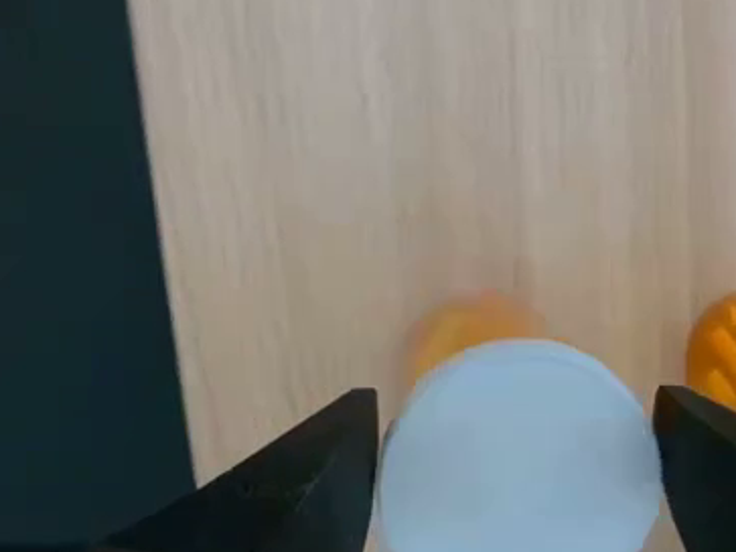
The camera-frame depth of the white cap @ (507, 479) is 4 inches.
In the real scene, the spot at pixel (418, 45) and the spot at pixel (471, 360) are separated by 4 inches, point to point.
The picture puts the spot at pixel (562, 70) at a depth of 6 inches.
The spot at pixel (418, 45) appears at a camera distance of 6 inches.
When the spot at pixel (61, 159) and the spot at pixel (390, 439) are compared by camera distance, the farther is the spot at pixel (61, 159).
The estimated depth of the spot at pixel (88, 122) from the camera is 8 inches.
